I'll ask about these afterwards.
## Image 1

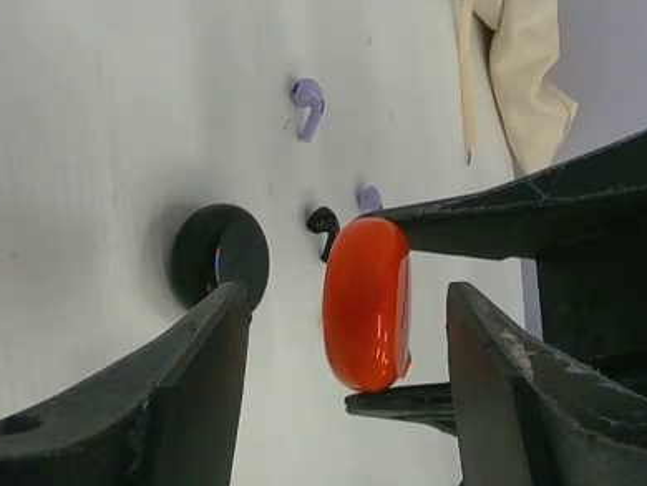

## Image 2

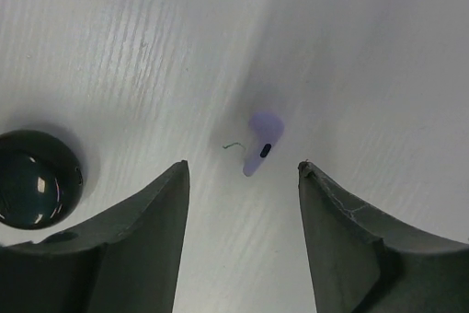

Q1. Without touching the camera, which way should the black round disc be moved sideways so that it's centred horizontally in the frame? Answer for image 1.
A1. Right.

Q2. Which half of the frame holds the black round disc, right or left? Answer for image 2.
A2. Left.

